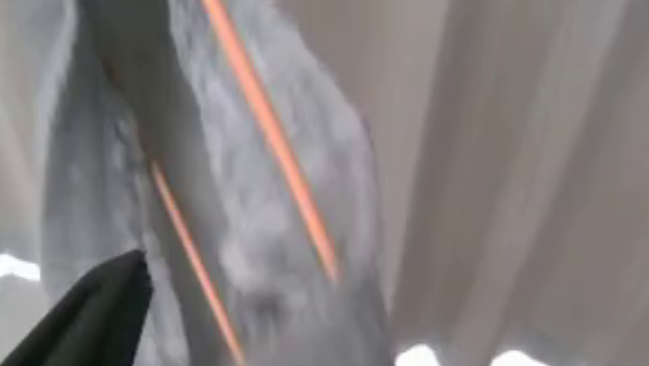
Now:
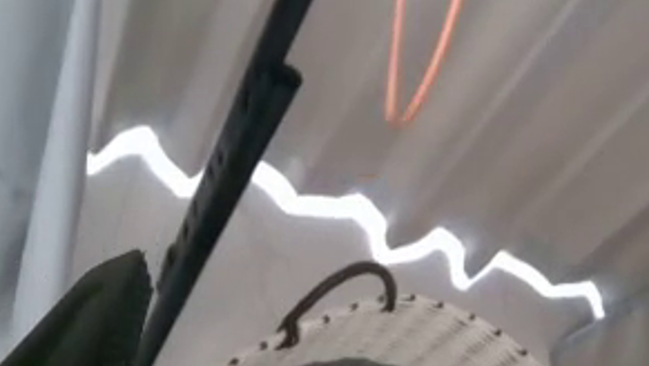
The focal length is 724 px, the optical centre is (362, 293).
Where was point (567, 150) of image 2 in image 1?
out of view
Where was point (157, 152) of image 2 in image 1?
out of view
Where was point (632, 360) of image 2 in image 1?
out of view
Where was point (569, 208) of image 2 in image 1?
out of view
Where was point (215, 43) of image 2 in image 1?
[486, 272]
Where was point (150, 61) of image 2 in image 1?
[422, 294]
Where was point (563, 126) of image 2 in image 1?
out of view
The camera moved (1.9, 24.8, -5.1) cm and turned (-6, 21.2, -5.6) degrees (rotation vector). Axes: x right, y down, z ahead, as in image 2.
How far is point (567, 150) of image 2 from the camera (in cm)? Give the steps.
Match in image 1: out of view, so can't triangulate
Depth by eye ≈ 127.7 cm
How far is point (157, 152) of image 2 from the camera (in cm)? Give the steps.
Match in image 1: out of view, so can't triangulate
Depth by eye ≈ 130.6 cm
